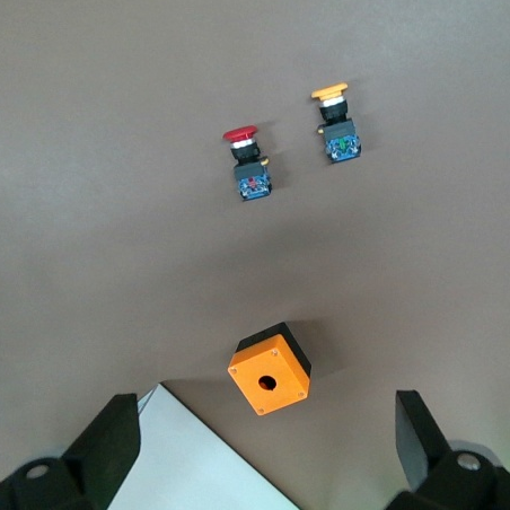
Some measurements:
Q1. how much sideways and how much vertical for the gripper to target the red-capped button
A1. Approximately 0.042 m to the left and 0.140 m up.

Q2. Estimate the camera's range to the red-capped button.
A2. It's roughly 0.469 m from the lens.

